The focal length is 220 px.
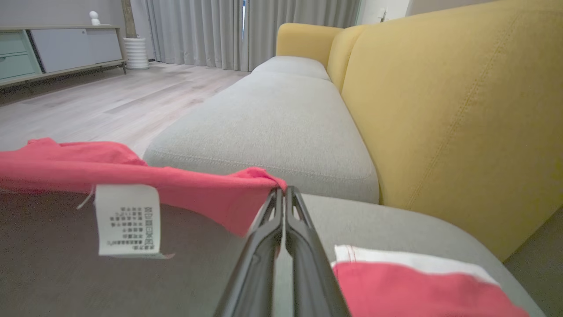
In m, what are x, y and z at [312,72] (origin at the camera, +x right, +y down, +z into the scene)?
(0.207, -0.696, 1.459)

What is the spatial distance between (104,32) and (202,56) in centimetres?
134.1

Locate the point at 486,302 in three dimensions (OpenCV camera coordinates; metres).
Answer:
(0.161, 0.100, 0.162)

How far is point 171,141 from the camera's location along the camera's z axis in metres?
0.481

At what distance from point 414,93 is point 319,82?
77.2cm

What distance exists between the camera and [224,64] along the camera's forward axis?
3.262 m

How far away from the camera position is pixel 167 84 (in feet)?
7.279

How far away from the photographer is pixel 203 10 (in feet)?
9.646

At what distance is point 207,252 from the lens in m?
0.213

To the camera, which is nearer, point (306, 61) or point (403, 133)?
point (403, 133)

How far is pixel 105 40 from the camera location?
2147mm

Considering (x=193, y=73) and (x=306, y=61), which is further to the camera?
(x=193, y=73)

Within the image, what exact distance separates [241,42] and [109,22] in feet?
5.278

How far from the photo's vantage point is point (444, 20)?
417mm

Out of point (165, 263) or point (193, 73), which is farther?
point (193, 73)

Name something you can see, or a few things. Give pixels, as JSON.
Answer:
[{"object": "white care label", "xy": [127, 219]}]

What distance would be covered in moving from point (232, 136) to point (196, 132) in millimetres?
85

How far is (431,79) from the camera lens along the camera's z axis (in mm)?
382
